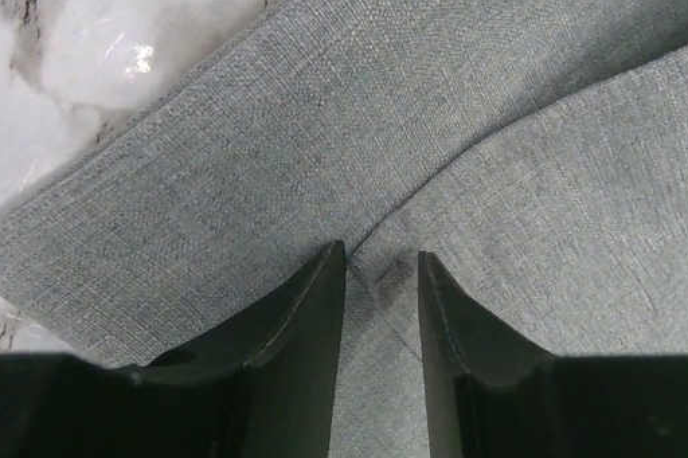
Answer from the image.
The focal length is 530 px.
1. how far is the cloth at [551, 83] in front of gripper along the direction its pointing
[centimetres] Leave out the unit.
4.7
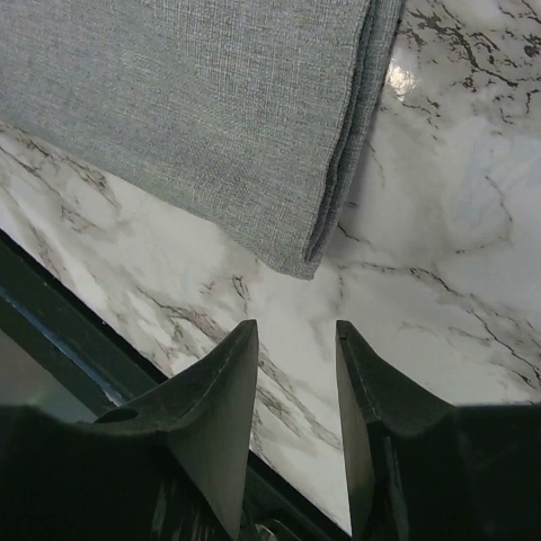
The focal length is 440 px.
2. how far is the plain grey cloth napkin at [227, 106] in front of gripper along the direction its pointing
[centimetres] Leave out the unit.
7.0
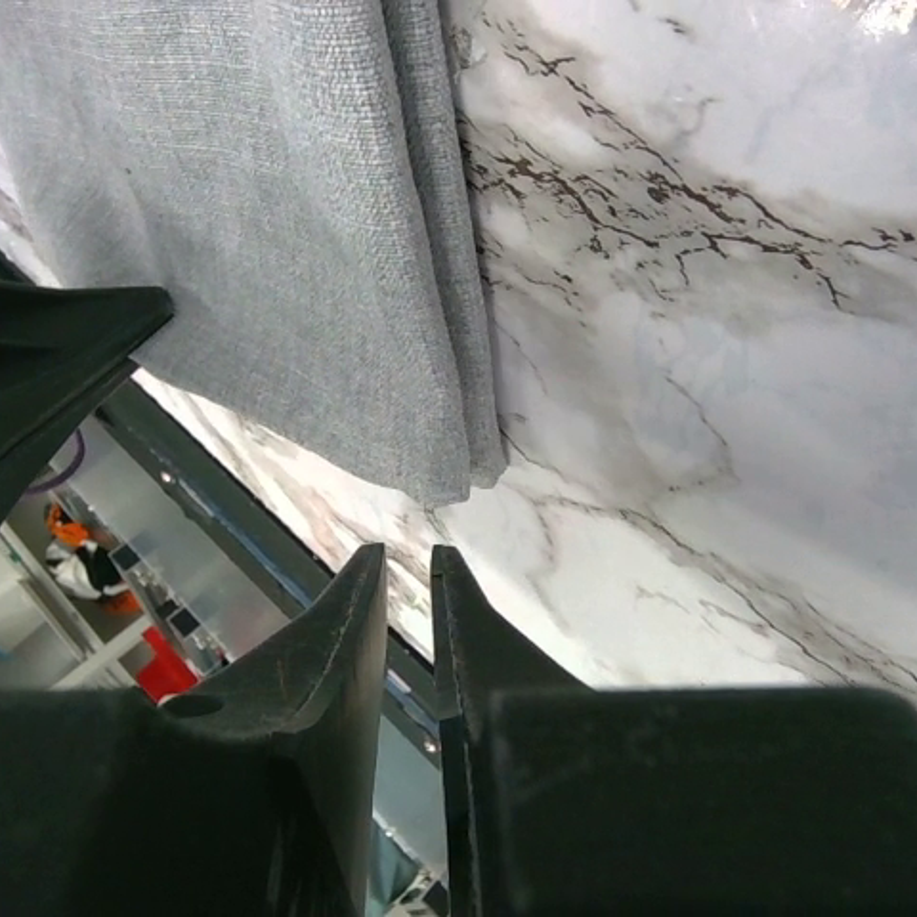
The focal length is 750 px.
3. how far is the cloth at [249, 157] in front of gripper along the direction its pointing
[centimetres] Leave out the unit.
8.1
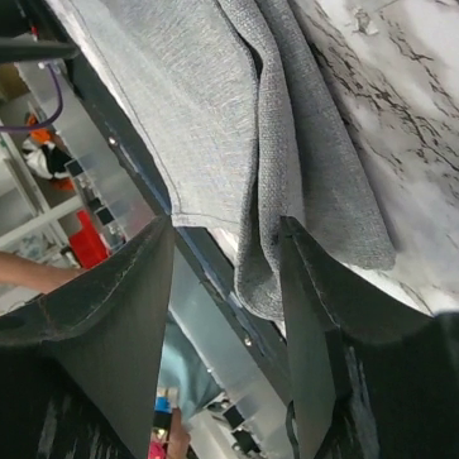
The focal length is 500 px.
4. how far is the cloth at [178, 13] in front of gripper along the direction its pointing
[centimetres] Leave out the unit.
10.9
